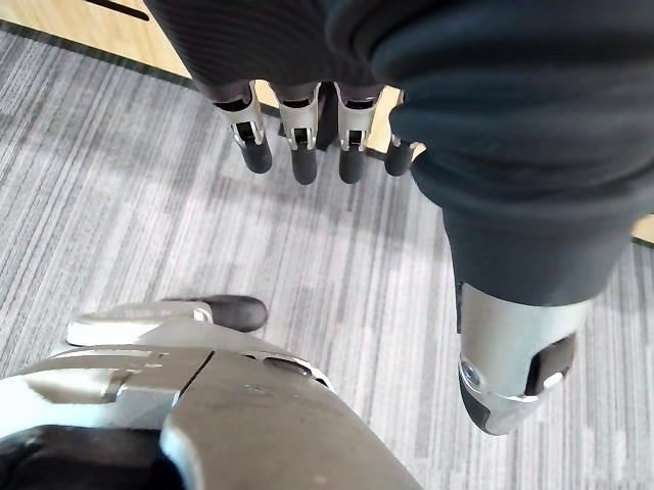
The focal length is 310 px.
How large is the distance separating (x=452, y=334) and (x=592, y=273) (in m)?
0.663

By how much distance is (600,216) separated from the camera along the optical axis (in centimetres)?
5.6

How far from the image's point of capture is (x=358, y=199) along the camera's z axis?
2.215 ft

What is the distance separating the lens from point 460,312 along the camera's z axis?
0.091m

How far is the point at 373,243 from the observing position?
66.6 cm

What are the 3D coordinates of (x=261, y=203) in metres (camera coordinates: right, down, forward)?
(-0.148, -0.101, 0.615)

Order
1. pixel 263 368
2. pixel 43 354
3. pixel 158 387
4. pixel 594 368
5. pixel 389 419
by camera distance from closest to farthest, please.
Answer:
pixel 158 387
pixel 263 368
pixel 43 354
pixel 389 419
pixel 594 368

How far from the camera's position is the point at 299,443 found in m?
0.094

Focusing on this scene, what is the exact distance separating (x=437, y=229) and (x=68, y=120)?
752mm

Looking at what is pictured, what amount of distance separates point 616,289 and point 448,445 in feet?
2.076

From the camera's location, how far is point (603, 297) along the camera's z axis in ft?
2.661

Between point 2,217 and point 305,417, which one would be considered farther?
point 2,217

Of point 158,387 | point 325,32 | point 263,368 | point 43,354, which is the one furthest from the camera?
point 43,354

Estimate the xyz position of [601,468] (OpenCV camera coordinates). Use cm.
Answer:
(62.8, 50.5, 72.1)

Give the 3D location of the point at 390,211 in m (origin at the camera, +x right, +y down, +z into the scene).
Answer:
(0.124, -0.096, 0.691)

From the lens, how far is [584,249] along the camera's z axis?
0.061m

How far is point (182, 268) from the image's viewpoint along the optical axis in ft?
1.821

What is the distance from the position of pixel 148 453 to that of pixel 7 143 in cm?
70.5

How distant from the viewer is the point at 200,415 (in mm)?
100

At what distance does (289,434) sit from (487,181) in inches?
3.59

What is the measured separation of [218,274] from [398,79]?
561mm

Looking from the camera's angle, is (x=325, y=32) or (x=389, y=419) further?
(x=389, y=419)
